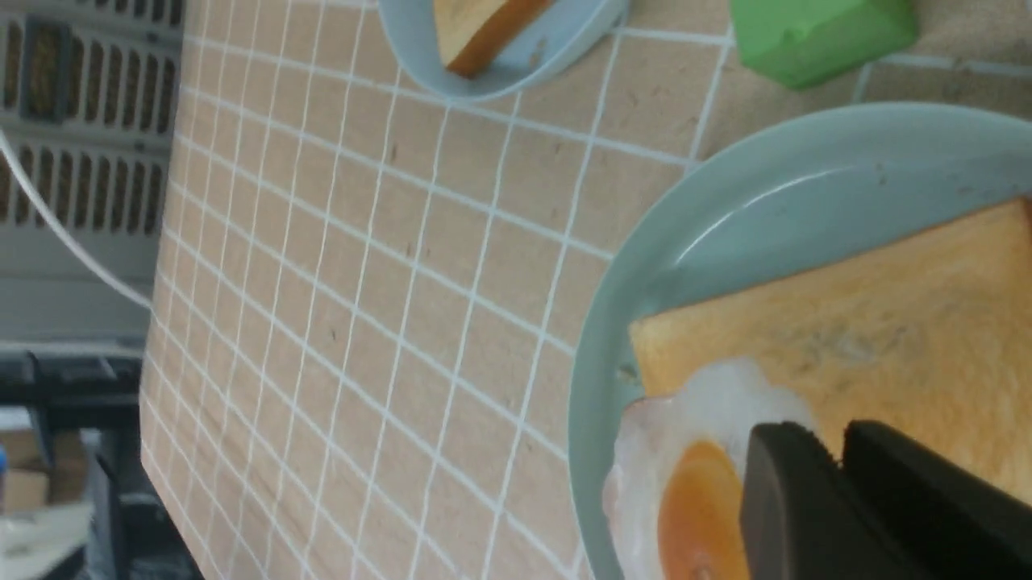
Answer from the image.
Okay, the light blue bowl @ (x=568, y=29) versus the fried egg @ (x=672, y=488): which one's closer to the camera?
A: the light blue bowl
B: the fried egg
B
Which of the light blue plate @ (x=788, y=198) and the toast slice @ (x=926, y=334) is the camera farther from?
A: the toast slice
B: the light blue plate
B
